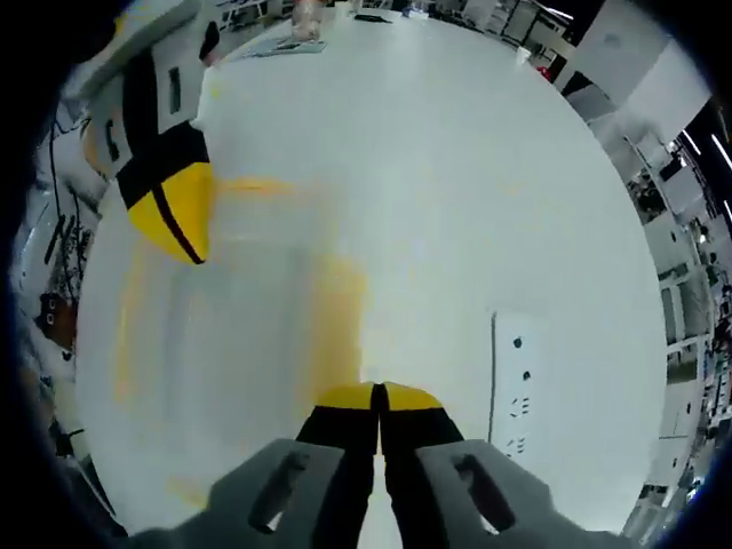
Distance of pixel x=483, y=132 from the lens?
A: 298 mm
B: 603 mm
C: 2468 mm
D: 1220 mm
Answer: A
Judging from the image, how far is pixel x=311, y=138 from pixel x=483, y=132?
A: 396 mm
B: 618 mm
C: 963 mm
D: 254 mm
Answer: D
If I'm looking through this camera, how far away is pixel x=353, y=80?
A: 145 mm
B: 305 mm
Answer: B
How far from pixel x=451, y=333 is pixel x=477, y=94?
A: 993 mm
B: 469 mm
C: 221 mm
Answer: B
Could you estimate how far pixel x=477, y=94 is from the camera?
A: 189 mm
B: 351 mm
Answer: B
